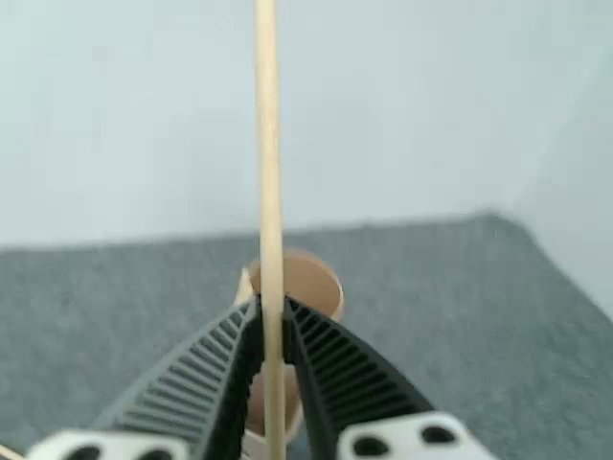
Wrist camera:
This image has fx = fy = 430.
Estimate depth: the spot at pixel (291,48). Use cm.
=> 46.1
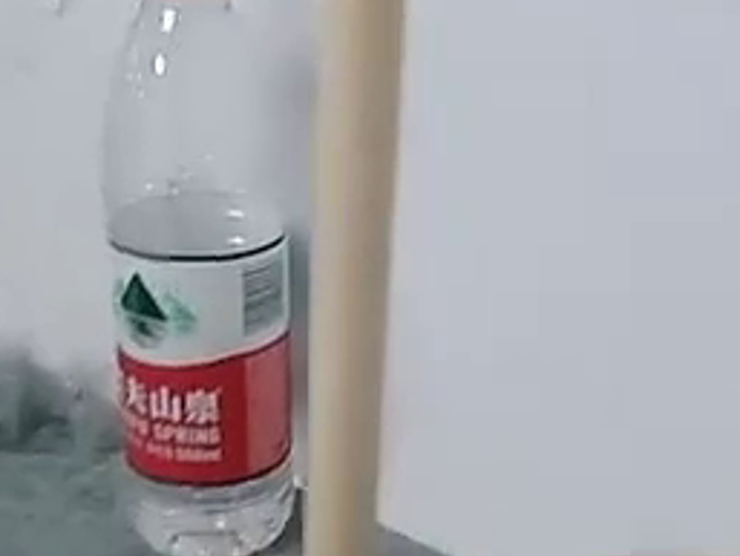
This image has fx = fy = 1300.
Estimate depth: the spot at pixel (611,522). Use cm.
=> 45.1
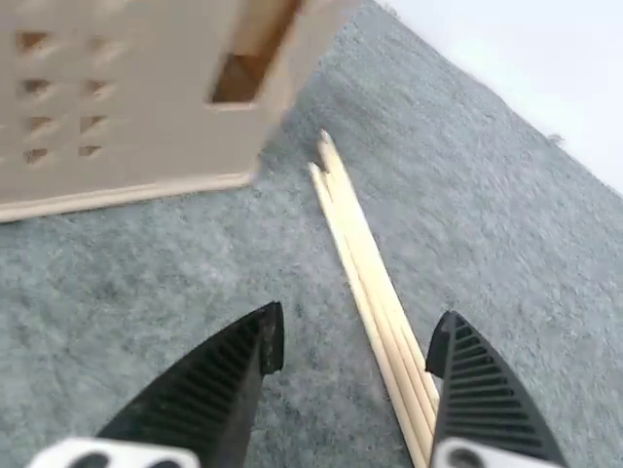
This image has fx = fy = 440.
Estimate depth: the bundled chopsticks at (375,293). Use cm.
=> 21.1
